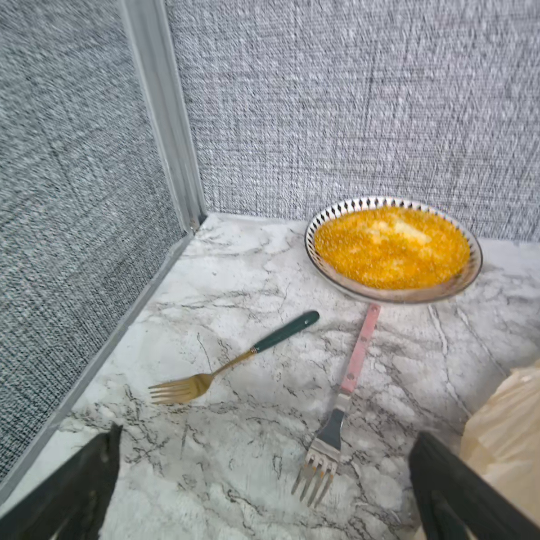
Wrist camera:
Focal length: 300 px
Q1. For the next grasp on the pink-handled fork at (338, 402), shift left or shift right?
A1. I'd say right.

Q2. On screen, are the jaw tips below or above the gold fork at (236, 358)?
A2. The jaw tips appear below the gold fork at (236, 358) in the image.

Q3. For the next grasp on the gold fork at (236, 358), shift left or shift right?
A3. I'd say left.

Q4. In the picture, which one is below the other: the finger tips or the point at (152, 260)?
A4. The finger tips appear below the point at (152, 260) in the picture.

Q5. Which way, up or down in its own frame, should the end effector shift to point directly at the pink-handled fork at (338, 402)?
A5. The gripper should go down.

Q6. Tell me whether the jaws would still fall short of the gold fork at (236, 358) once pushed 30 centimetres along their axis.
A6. no

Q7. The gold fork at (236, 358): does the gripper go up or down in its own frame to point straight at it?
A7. Move down.

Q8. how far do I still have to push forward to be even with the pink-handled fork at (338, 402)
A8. Approx. 13.0 centimetres.

